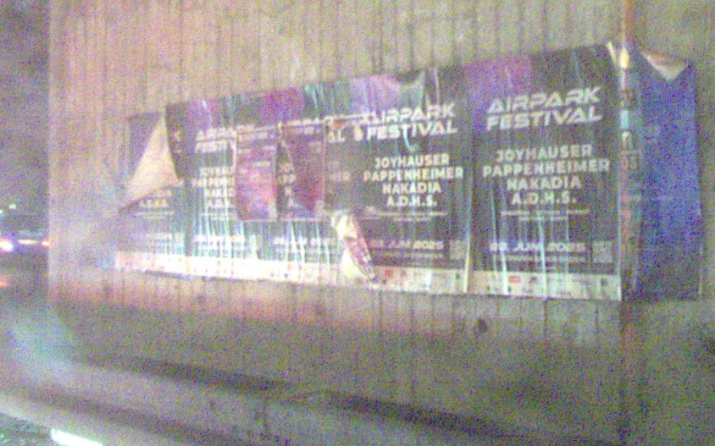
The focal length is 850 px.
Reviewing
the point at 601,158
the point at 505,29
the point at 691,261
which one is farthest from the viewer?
the point at 505,29

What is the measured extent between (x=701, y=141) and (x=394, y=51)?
4.15 feet

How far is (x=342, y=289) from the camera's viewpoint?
3492 millimetres

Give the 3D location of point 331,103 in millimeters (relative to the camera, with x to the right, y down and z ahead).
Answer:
(-106, -490, 3567)

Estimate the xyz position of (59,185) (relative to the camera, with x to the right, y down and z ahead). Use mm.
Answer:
(-1743, -217, 5055)

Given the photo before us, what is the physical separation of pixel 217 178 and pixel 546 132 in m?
1.77

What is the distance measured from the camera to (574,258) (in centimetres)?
283

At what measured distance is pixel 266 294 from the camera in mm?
3810

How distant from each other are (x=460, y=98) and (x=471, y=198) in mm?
368

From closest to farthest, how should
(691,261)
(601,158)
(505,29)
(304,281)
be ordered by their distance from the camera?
(691,261)
(601,158)
(505,29)
(304,281)

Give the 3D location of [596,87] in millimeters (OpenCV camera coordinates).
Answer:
(805, -441, 2790)

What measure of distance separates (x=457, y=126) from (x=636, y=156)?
0.71m

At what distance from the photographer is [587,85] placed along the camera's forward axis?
282 cm

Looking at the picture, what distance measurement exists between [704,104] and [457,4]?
39.4 inches

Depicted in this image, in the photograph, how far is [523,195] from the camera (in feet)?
9.68

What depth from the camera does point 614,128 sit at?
8.94 ft

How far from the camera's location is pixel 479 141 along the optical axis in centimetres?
308

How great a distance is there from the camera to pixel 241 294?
394 centimetres

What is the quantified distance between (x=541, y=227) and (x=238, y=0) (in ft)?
6.20

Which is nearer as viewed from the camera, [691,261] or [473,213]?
[691,261]

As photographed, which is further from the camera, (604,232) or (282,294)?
(282,294)

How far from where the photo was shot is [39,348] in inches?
354

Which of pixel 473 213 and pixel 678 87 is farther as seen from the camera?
pixel 473 213
